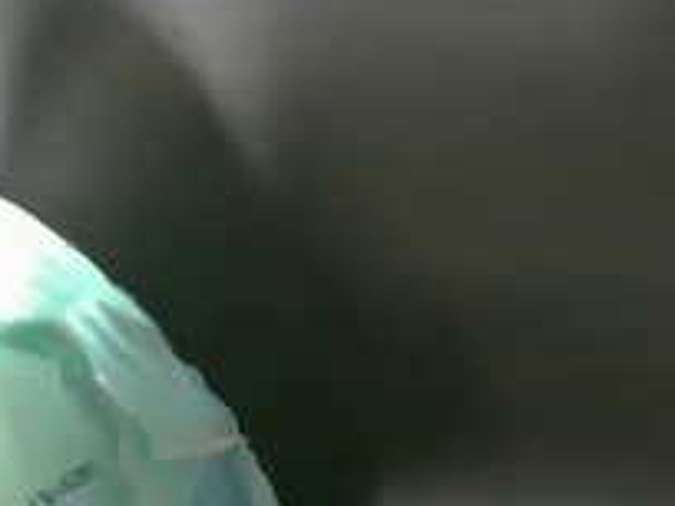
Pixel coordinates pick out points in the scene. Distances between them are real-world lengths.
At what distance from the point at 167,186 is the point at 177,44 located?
0.049 feet

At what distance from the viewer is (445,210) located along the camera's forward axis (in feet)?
0.37

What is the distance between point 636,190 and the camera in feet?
0.37

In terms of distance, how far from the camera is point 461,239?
0.375 ft

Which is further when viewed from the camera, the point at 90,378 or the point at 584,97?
the point at 584,97

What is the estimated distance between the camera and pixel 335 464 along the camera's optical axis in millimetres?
117

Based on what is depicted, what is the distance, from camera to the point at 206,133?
0.374ft

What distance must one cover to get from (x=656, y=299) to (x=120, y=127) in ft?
0.18

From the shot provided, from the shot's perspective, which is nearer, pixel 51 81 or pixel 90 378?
pixel 90 378

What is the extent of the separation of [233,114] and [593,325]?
0.04m

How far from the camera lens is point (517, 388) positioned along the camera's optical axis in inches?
4.55

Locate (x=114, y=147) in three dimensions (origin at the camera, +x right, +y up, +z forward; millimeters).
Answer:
(-24, 11, 114)

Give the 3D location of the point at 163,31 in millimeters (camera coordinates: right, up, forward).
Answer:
(-18, 23, 113)

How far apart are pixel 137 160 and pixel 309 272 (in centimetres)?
2.2

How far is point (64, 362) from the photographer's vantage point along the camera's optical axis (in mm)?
86

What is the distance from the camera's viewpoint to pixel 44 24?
113 millimetres

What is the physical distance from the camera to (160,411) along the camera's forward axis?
0.280ft

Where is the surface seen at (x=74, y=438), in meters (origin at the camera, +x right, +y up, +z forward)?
(-0.021, -0.015, 0.083)

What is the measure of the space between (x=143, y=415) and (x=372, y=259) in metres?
0.04

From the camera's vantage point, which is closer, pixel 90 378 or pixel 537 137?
pixel 90 378
